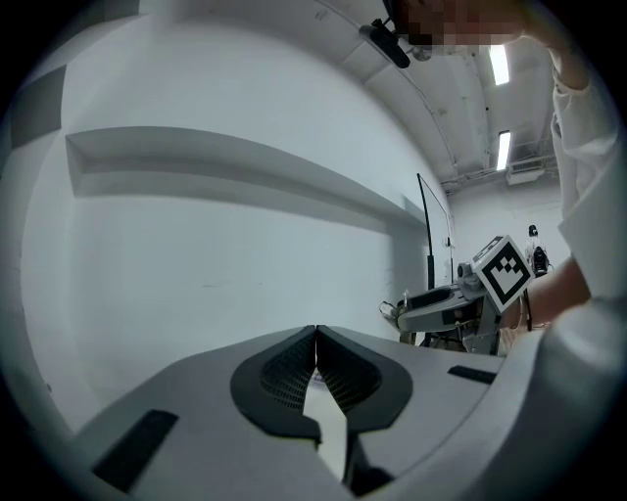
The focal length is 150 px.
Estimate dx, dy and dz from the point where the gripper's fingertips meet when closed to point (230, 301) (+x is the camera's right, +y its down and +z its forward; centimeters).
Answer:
(-28.7, 12.2, 33.8)

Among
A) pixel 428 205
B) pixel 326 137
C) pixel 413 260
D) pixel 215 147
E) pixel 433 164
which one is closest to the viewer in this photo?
pixel 215 147

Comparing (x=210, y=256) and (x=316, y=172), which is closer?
(x=210, y=256)

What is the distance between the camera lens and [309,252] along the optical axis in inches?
25.18

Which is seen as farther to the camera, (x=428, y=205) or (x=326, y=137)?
(x=428, y=205)

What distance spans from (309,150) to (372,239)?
25.93 inches

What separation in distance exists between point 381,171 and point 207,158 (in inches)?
35.11

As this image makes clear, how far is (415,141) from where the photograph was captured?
5.738 feet

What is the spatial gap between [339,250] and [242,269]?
46.3 cm

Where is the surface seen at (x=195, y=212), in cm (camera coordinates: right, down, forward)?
(-39.2, -12.5, 40.9)

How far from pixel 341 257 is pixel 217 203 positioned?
1.951ft

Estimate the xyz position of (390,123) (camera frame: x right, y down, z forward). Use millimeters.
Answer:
(800, -1317, 1149)

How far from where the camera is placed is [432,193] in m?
1.038

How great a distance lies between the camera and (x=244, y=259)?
490 millimetres

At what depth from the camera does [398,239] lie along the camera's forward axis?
1.135m

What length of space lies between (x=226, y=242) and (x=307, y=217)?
34.9 centimetres

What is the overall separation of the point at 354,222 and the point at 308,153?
473 mm

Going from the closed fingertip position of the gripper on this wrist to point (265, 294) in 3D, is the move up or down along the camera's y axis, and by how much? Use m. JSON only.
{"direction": "down", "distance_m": 0.109}

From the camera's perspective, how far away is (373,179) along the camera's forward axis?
0.717 metres

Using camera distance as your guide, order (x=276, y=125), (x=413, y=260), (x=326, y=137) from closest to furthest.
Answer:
(x=276, y=125)
(x=326, y=137)
(x=413, y=260)

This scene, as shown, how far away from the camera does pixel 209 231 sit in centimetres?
43.2

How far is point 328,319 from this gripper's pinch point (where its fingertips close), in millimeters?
622

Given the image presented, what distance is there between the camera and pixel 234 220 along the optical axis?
1.581 ft

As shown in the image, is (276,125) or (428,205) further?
(428,205)

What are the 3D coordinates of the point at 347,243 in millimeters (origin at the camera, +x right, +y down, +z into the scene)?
(182, -38, 779)

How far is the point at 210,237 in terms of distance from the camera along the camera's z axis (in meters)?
0.433

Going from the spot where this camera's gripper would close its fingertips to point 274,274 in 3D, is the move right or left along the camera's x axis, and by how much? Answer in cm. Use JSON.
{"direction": "left", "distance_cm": 15.4}
